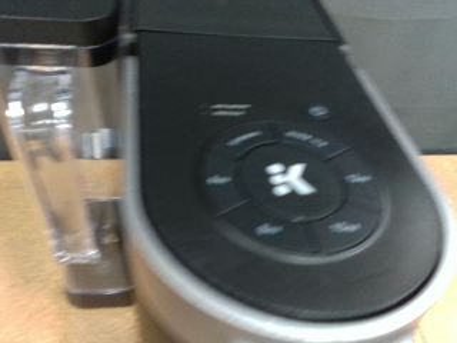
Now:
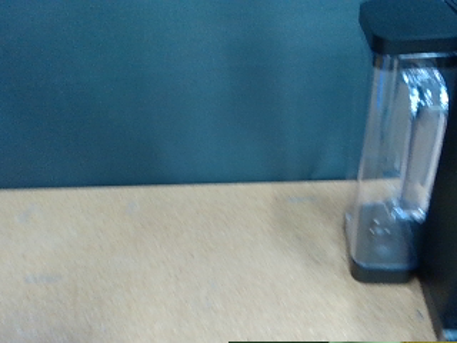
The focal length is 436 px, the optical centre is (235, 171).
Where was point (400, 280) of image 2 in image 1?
[121, 304]
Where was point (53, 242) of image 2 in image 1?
out of view
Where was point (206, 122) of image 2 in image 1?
out of view
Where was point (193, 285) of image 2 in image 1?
out of view
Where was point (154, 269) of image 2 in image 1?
out of view
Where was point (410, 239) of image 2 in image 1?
[124, 261]
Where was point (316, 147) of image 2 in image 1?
hidden
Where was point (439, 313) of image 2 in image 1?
out of view
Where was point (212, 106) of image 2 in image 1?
out of view
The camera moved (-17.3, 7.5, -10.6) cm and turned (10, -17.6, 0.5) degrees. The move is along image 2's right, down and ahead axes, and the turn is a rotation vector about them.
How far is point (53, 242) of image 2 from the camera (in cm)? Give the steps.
Match in image 1: out of view, so can't triangulate
Estimated depth ≈ 64.1 cm
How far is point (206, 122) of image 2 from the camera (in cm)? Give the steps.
Match in image 1: out of view, so can't triangulate
Estimated depth ≈ 67.4 cm
